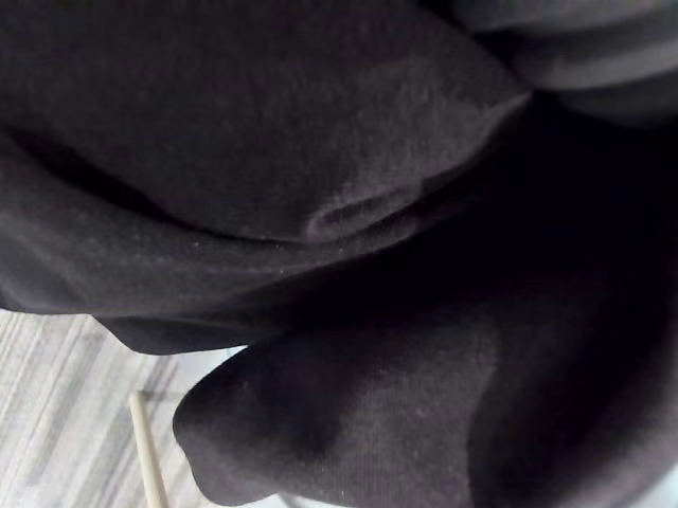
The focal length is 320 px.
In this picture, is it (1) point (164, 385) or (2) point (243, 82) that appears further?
(1) point (164, 385)

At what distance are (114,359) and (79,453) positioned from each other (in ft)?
0.667

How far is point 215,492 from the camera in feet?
0.308

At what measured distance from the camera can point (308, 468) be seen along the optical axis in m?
0.069

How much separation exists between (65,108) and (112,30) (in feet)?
0.115

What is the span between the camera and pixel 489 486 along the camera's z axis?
6.1 centimetres

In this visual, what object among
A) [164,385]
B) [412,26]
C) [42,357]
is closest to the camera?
[412,26]

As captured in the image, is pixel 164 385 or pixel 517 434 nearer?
pixel 517 434

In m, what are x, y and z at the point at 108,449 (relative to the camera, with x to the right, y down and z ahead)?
(-0.485, 0.378, 0.634)

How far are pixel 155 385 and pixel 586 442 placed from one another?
30.50 inches

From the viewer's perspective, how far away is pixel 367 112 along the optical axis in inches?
1.82

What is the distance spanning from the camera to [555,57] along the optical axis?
1.71 inches

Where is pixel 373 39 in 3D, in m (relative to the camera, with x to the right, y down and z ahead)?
(0.003, -0.028, 0.041)

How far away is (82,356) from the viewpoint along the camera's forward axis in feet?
1.824

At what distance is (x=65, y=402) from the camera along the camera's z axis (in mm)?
561

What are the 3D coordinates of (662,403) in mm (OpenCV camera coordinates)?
(51, 23, 52)

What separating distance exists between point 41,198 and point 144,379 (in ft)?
2.399

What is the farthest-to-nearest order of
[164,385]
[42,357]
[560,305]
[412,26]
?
[164,385], [42,357], [560,305], [412,26]

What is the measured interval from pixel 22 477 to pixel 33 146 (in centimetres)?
84.4

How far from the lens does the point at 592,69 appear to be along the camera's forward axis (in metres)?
0.043

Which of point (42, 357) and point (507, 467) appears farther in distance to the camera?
point (42, 357)

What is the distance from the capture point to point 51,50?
4.1 cm

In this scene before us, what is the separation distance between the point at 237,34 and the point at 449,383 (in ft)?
0.219
